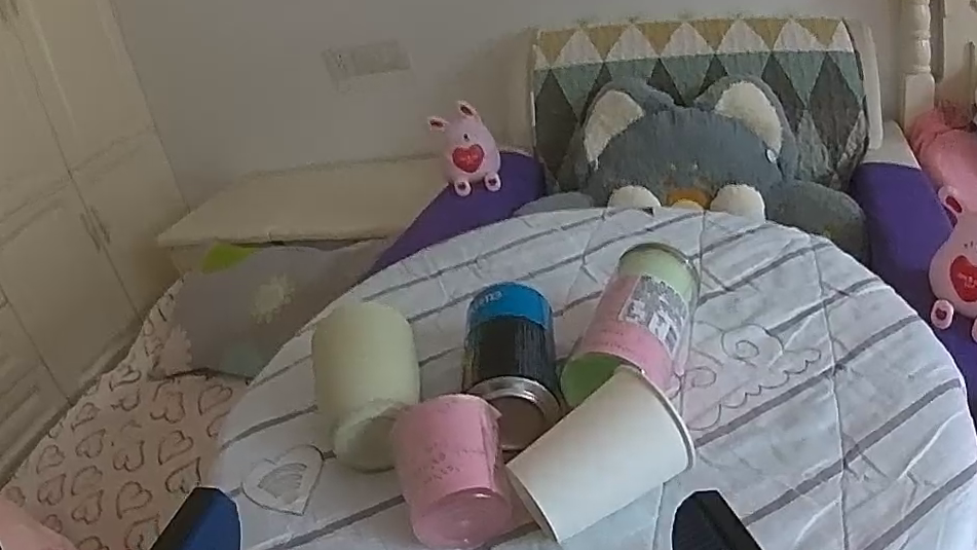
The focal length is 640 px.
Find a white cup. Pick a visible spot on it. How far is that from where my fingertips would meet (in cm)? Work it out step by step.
Where the fingertips would meet: at (459, 505), depth ≈ 12.9 cm
White cup: at (627, 441), depth ≈ 31.6 cm
Ahead = object depth - fingertip depth = 31.6 - 12.9 = 18.7 cm
Right of the fingertips ≈ 8.8 cm
Down from the fingertips ≈ 2.1 cm
Total distance = √(ahead² + right² + down²) = √(18.7² + 8.8² + 2.1²) = 20.8 cm
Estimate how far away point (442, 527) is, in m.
0.338
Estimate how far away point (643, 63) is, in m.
1.099
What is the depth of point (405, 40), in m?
1.475
